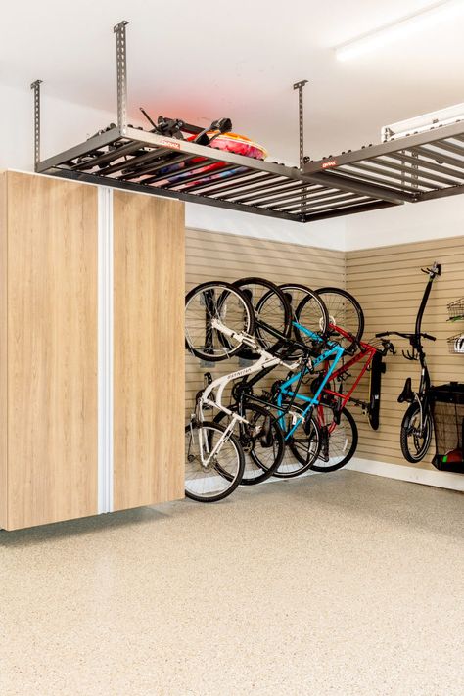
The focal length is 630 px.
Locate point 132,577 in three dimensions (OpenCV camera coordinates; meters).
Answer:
(-0.57, 1.32, 3.63)

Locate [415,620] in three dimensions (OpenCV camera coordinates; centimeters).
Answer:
(90, 133, 309)

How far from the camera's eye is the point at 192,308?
18.6ft

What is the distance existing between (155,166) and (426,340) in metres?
3.36

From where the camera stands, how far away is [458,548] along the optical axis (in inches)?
165

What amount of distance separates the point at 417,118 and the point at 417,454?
341 centimetres

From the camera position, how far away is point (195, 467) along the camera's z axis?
564cm

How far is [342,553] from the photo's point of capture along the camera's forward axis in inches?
160

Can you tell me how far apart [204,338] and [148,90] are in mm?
2150

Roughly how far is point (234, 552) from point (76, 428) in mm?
1343

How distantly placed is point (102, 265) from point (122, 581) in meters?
2.09

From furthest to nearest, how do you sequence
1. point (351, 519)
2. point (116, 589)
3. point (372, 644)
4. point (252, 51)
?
point (351, 519) → point (252, 51) → point (116, 589) → point (372, 644)

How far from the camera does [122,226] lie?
447 centimetres

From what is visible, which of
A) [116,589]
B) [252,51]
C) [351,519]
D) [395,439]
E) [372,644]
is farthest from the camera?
[395,439]

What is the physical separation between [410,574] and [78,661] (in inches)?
79.0

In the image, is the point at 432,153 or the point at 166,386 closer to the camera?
the point at 432,153

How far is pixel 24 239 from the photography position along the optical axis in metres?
4.05

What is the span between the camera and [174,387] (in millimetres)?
4773

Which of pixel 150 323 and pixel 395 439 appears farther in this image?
pixel 395 439

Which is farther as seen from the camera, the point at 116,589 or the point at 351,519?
the point at 351,519

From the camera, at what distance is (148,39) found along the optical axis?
12.9ft

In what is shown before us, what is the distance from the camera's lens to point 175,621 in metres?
3.05

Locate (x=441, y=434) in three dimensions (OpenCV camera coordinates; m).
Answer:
(1.97, 0.81, 5.93)
